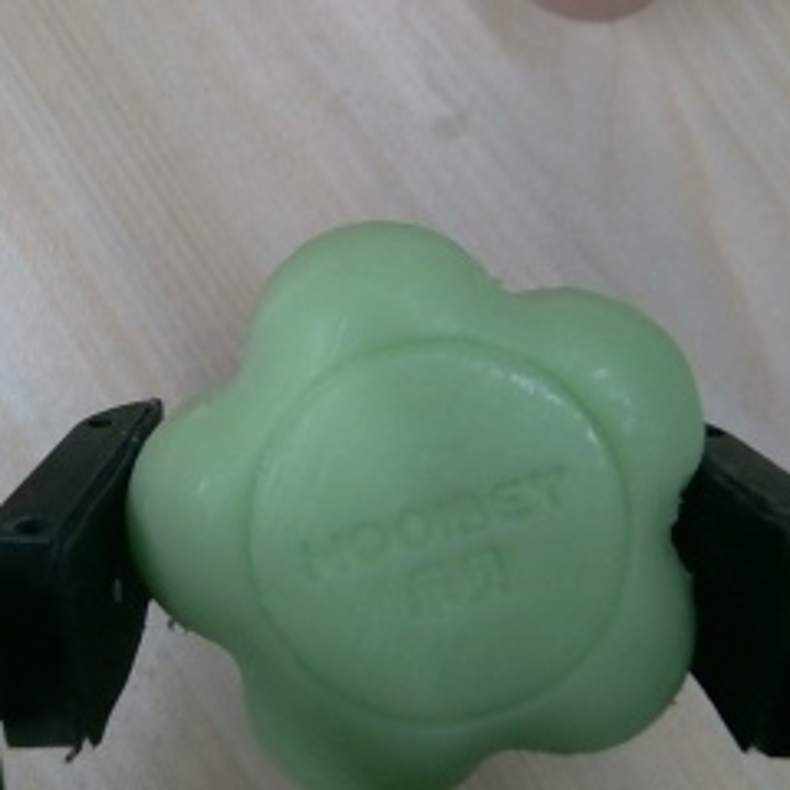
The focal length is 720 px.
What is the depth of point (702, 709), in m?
0.149
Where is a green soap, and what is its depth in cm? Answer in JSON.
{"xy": [403, 501], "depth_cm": 6.7}
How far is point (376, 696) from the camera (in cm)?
7.0
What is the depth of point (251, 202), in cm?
14.7
